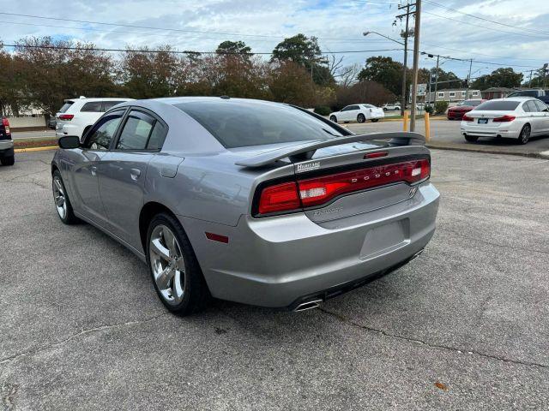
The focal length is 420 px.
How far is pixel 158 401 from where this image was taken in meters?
2.15

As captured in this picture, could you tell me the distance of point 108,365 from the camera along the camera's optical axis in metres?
2.45

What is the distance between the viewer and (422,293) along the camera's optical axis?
326 cm

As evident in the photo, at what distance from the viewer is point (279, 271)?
7.39 ft

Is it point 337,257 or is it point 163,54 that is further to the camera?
point 163,54

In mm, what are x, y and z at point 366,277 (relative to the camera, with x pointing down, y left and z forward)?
(446, -567, 2578)

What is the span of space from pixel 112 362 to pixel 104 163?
1.90m

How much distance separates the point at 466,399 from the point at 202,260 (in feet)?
5.28

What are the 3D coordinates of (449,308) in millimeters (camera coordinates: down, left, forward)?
(746, -1266, 3025)

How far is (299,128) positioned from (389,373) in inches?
79.1

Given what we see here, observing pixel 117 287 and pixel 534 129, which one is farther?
pixel 534 129

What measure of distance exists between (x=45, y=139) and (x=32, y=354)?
17.8m

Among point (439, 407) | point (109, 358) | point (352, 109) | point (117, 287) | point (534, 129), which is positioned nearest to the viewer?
point (439, 407)

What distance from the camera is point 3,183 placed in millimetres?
8406

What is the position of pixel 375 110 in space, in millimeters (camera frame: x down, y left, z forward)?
(-7485, -7959, 33094)

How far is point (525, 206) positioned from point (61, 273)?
19.3ft

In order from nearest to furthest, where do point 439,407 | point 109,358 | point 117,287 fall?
1. point 439,407
2. point 109,358
3. point 117,287

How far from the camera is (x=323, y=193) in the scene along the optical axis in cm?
236

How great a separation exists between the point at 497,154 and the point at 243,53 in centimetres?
3393

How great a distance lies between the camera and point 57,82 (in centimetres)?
2892

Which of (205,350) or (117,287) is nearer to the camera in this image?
(205,350)

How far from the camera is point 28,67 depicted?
98.6 ft

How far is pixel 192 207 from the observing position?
256cm
